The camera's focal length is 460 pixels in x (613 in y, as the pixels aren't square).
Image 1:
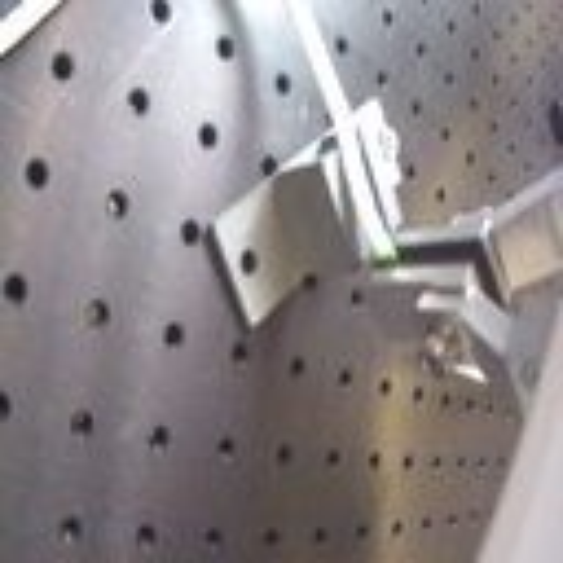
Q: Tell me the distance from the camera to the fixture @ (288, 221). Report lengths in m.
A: 0.160 m
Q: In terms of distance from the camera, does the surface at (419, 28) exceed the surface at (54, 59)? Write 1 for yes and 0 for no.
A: 1
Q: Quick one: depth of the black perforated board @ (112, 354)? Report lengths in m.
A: 0.129 m
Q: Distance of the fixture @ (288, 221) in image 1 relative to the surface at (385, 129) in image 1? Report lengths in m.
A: 0.057 m
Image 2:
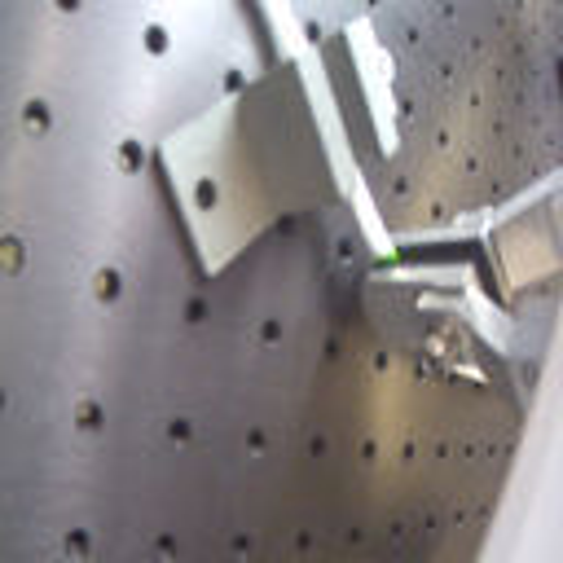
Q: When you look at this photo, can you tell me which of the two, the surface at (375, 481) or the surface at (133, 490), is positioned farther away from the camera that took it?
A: the surface at (375, 481)
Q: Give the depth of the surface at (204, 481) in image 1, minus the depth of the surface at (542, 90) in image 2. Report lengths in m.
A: -0.113 m
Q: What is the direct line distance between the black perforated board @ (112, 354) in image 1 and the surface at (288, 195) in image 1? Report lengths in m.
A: 0.069 m
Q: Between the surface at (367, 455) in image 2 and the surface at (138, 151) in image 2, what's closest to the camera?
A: the surface at (138, 151) in image 2
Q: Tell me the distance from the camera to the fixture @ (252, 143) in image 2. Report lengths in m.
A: 0.127 m
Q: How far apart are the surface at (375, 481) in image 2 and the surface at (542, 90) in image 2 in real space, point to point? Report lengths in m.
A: 0.222 m
